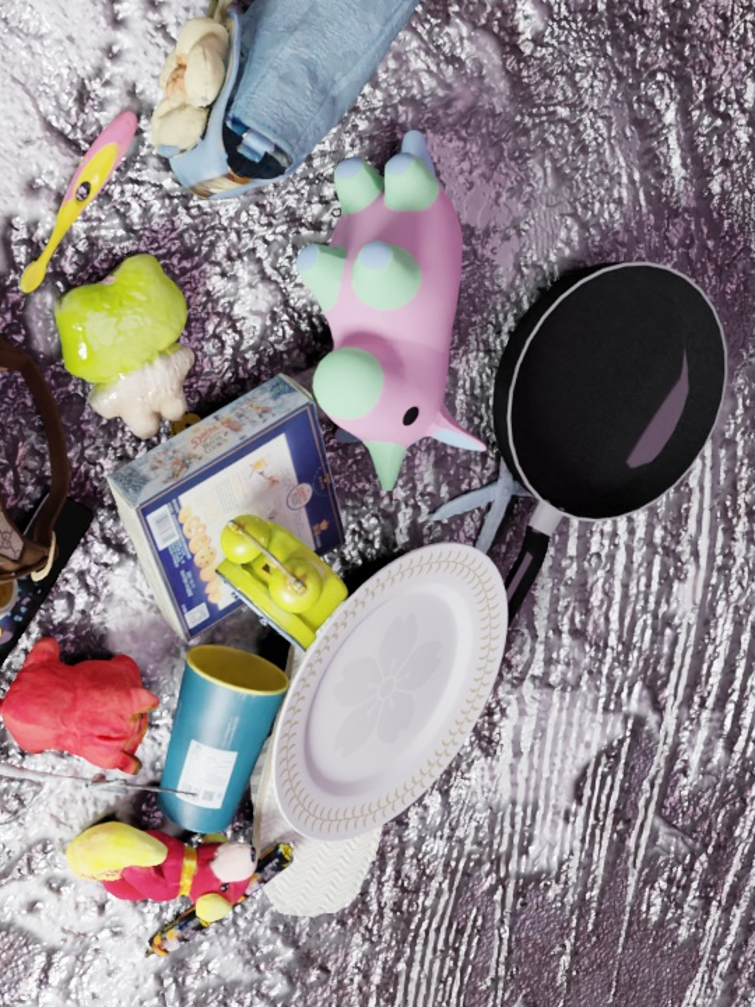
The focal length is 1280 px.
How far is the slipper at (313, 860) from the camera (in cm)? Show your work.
Edge pixels: (293, 646), (327, 913)
Actual span across the line of sight ~ 20.9 cm
Span in the image = sqrt((327 - 293)**2 + (913 - 646)**2) = 269 px
Depth = focal length * actual span / span in the image = 1280 * 20.9 / 269 = 99.4 cm
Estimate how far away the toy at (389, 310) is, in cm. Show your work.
Edge pixels: (347, 158), (390, 491)
Actual span across the line of sight ~ 23.3 cm
Span in the image = sqrt((390 - 347)**2 + (491 - 158)**2) = 336 px
Depth = focal length * actual span / span in the image = 1280 * 23.3 / 336 = 88.8 cm
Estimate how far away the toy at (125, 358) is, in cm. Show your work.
Edge pixels: (96, 283), (177, 421)
Actual span across the line of sight ~ 10.6 cm
Span in the image = sqrt((177 - 96)**2 + (421 - 283)**2) = 160 px
Depth = focal length * actual span / span in the image = 1280 * 10.6 / 160 = 84.8 cm
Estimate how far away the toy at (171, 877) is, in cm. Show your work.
Edge pixels: (65, 855), (249, 886)
Actual span across the line of sight ~ 13.8 cm
Span in the image = sqrt((249 - 65)**2 + (886 - 855)**2) = 187 px
Depth = focal length * actual span / span in the image = 1280 * 13.8 / 187 = 94.5 cm
